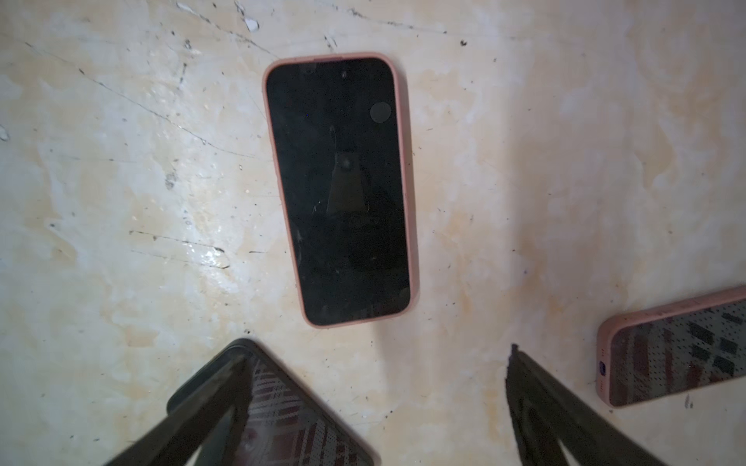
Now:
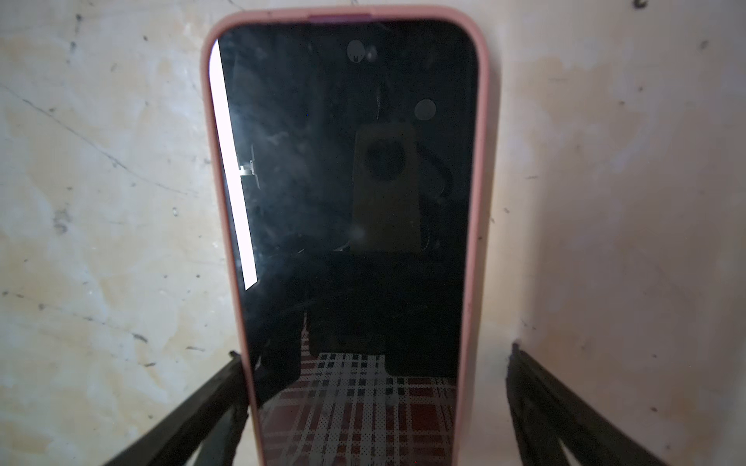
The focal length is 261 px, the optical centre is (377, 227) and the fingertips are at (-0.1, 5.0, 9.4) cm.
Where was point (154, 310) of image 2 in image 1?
[228, 230]
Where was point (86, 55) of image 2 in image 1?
[188, 84]
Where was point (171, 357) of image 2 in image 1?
[239, 259]
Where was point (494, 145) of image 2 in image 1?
[408, 115]
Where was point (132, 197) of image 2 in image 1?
[214, 161]
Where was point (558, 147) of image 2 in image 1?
[440, 113]
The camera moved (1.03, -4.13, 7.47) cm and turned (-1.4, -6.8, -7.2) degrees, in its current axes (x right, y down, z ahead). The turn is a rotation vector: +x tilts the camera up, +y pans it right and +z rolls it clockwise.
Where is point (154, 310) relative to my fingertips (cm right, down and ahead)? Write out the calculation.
Match in image 1: (228, 230)
Lens distortion: small
Without the rotation = (228, 230) rotated by (1.4, 6.8, 7.2) degrees = (268, 208)
Disparity in x = 268 − 154 = 114 px
Pixels from centre = 268 − 377 = -109 px
Depth = (focal length × move right − pixels from centre × move ahead) / disparity = (261 × 1.03 − (-109) × 7.47) / 114 = (268.83 − (-814.23)) / 114 = 1083.06 / 114 = 9.5 cm
Right of the camera ≈ -8.2 cm
Down from the camera ≈ 2.8 cm
From the fingertips = (right, down, depth) − fingertips = (-8.2, 2.8, 9.5) − (-0.1, 5.0, 9.4) = (-8.1, -2.2, 0.1) cm
Between the fingers? no
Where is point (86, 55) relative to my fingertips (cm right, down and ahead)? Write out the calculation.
Match in image 1: (188, 84)
Lens distortion: small
Without the rotation = (188, 84) rotated by (1.4, 6.8, 7.2) degrees = (247, 66)
Disparity in x = 247 − 86 = 161 px
Pixels from centre = 247 − 377 = -130 px
Depth = (focal length × move right − pixels from centre × move ahead) / disparity = (261 × 1.03 − (-130) × 7.47) / 161 = (268.83 − (-971.1)) / 161 = 1239.93 / 161 = 7.7 cm
Right of the camera ≈ -8.7 cm
Down from the camera ≈ -4.8 cm
From the fingertips = (right, down, depth) − fingertips = (-8.7, -4.8, 7.7) − (-0.1, 5.0, 9.4) = (-8.6, -9.8, -1.7) cm
Between the fingers? no
